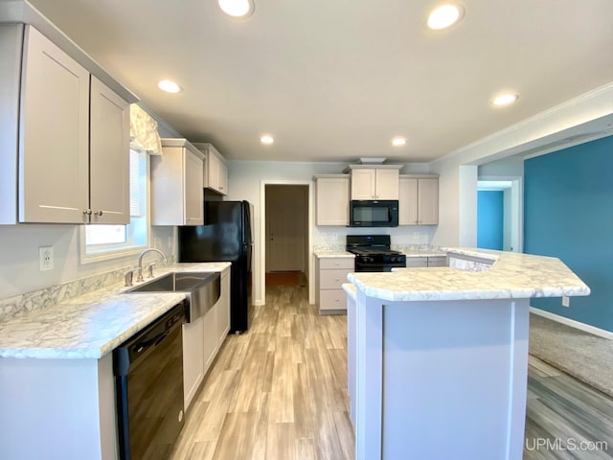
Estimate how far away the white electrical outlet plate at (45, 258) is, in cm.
135.4
